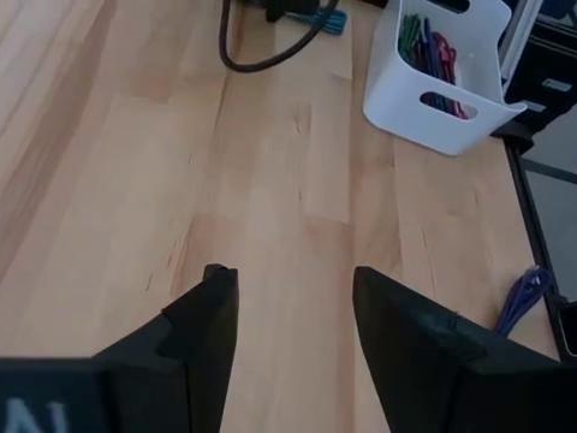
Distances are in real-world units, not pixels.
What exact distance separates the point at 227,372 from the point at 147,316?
0.198 metres

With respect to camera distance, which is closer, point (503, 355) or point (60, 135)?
point (503, 355)

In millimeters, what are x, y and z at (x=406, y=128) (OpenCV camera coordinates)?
(125, -94, 421)

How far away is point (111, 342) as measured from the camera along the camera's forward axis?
25.1 cm

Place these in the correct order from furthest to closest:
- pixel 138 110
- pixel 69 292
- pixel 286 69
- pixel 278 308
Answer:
pixel 286 69
pixel 138 110
pixel 278 308
pixel 69 292

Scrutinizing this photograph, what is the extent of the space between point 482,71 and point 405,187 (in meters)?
0.213

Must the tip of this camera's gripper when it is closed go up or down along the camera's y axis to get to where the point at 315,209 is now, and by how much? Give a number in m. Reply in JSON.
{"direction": "up", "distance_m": 0.026}

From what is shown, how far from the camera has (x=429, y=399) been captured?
2.74 inches

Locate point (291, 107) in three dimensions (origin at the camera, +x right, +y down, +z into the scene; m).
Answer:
(0.003, -0.112, 0.404)

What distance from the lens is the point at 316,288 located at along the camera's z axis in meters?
0.315

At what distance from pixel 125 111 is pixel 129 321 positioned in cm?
18.9

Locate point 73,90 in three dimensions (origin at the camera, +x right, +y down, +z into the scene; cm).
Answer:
(-19.1, -11.2, 33.6)

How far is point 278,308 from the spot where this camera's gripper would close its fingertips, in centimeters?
19.5

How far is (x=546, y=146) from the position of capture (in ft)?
6.848

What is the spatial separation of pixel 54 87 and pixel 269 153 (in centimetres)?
20.0

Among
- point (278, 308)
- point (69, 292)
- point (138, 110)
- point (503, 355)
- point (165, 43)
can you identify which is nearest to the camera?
point (503, 355)

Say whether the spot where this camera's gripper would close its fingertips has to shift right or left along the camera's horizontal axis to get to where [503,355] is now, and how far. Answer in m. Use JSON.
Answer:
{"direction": "right", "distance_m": 0.030}

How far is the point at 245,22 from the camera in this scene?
1.476ft

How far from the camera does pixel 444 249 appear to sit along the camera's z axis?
1.228 ft

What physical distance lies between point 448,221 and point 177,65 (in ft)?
1.026

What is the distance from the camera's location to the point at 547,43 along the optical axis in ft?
1.956

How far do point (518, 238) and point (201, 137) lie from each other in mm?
335

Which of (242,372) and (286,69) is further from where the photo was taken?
(286,69)

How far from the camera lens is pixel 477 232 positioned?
398mm

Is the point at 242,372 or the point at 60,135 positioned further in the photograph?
the point at 60,135

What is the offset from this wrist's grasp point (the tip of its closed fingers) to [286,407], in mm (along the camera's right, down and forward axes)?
(-6, 111, 156)

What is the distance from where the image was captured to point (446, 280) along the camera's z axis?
1.173ft
